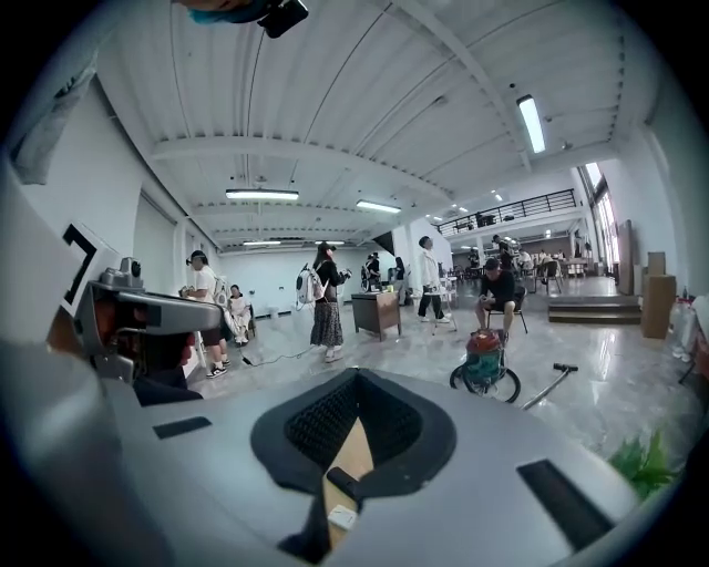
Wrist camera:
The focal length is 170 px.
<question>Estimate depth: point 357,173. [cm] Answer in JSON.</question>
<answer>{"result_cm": 268.3}</answer>
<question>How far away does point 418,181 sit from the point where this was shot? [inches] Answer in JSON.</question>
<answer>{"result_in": 114.9}</answer>
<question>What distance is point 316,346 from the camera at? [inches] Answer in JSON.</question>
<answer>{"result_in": 105.3}</answer>
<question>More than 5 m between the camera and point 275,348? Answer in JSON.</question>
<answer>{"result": false}</answer>
